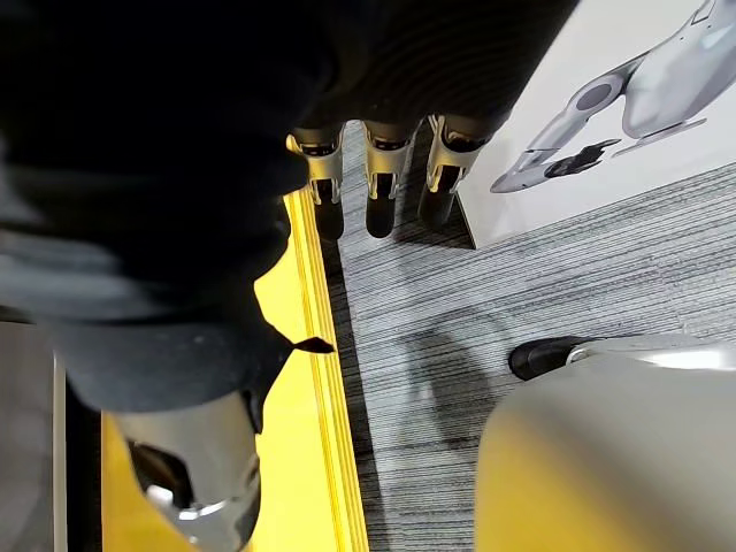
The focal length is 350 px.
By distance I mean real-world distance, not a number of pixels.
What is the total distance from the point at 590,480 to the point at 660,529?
0.03m

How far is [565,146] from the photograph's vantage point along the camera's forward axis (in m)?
0.36

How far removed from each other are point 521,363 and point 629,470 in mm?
389

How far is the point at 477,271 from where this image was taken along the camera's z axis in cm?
56.9

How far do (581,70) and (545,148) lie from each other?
8.8 centimetres

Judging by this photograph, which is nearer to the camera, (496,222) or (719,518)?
(719,518)

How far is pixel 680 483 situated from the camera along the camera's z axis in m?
0.13

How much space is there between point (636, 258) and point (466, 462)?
388 mm

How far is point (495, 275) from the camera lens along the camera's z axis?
557 mm

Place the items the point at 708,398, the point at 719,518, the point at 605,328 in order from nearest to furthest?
the point at 719,518, the point at 708,398, the point at 605,328

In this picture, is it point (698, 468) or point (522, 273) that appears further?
point (522, 273)

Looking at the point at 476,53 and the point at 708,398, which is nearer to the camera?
the point at 476,53

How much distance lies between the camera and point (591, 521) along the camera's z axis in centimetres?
13.8

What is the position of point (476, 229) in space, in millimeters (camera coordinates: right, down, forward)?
(176, -90, 504)

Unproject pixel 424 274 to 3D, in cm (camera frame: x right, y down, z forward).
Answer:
(12.0, -2.9, 60.6)

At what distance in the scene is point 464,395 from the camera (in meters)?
0.55

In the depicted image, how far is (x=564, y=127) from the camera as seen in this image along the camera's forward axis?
32.8 cm

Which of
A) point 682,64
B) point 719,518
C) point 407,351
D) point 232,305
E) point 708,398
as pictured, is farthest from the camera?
point 407,351

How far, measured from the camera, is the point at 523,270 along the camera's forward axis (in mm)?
541

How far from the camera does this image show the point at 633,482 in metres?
0.14

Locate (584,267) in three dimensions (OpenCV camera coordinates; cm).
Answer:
(33.6, -3.5, 50.8)

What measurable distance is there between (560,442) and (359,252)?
1.721ft

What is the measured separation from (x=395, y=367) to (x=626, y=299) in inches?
14.02
